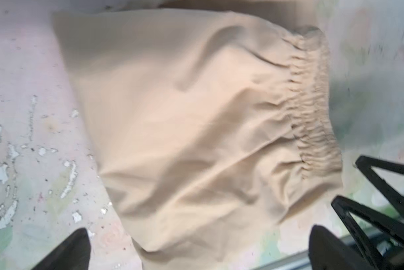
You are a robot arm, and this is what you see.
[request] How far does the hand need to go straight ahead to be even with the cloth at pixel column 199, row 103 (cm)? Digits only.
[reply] 12.1
